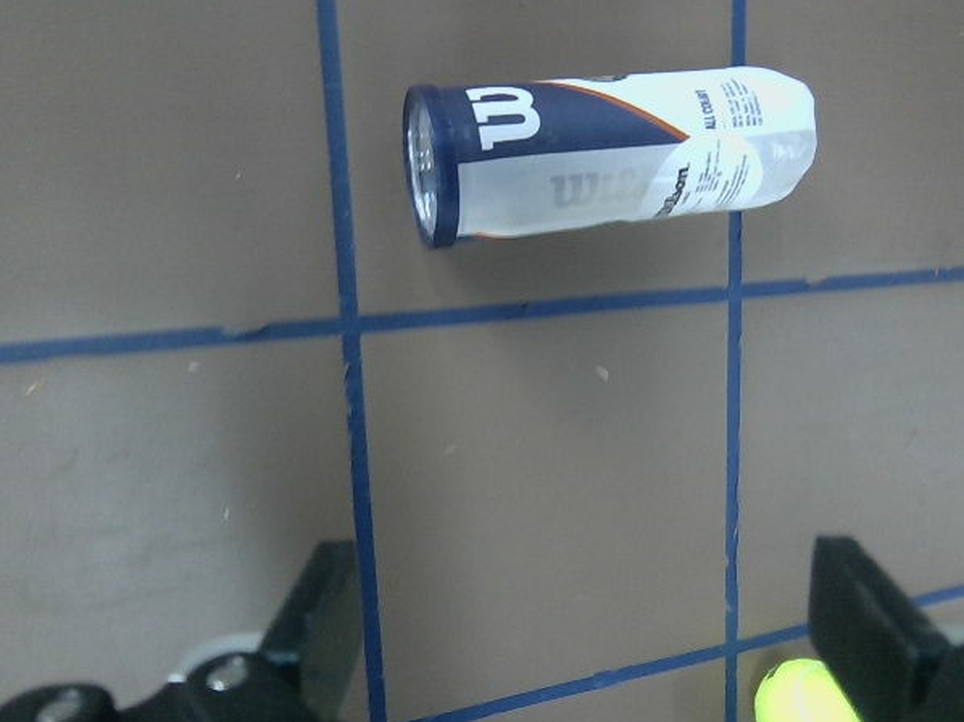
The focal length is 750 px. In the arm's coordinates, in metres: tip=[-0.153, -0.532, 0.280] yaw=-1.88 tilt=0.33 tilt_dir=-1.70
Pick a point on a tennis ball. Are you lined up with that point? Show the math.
Tennis ball: at (803, 716)
Going straight down, the gripper lands at: (404, 369)
Gap right in the image ≈ 0.235 m
Gap up in the image ≈ -0.230 m
Image right, in the arm's axes = (cos(yaw), sin(yaw)) = (cos(-1.88), sin(-1.88)) = (-0.304, -0.953)
Image up, in the arm's axes = (-sin(yaw), cos(yaw)) = (0.953, -0.304)
Move = gap right × image right + gap up × image up = 0.235 × (-0.304, -0.953) + (-0.230) × (0.953, -0.304) = (-0.291, -0.154) m
Target = tip + move = (-0.153, -0.532) + (-0.291, -0.154) = (-0.444, -0.686) m
Length of the move = √((-0.291)² + (-0.154)²) = 0.329 m
Lined up (within 0.02 m)? 0.329 ≥ 0.02, so no
